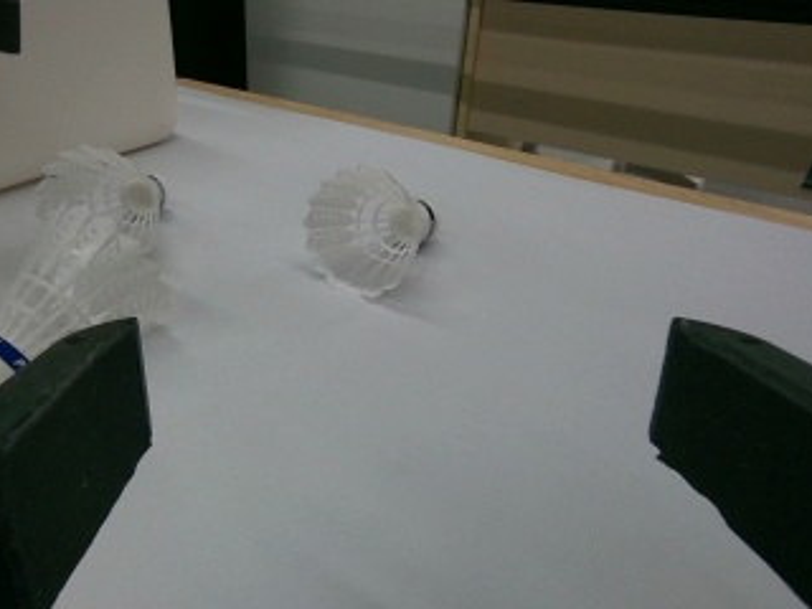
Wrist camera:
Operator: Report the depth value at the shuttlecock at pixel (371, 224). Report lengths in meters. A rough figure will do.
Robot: Looks like 0.27 m.
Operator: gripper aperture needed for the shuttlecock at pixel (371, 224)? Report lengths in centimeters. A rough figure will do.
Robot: About 6 cm across.
